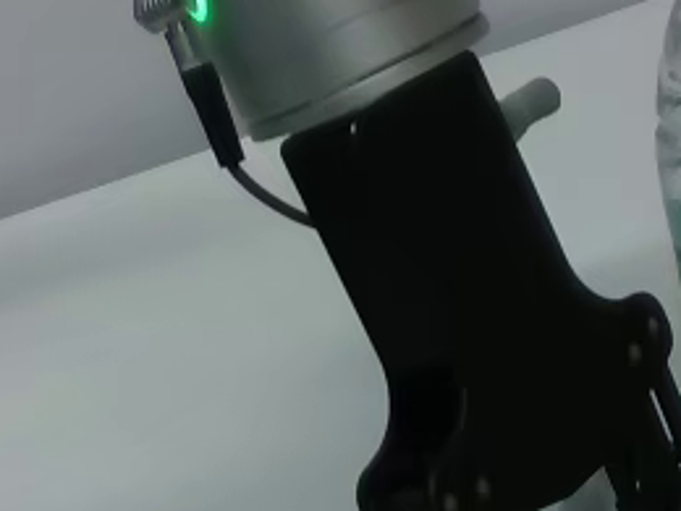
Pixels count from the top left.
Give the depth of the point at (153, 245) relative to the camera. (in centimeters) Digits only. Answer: 71.9
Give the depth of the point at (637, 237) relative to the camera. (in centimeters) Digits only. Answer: 60.3
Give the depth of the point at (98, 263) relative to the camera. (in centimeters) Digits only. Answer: 71.6
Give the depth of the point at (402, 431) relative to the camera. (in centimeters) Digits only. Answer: 33.9
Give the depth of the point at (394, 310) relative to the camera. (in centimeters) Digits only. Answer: 33.1
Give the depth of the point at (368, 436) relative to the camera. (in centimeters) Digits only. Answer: 52.4
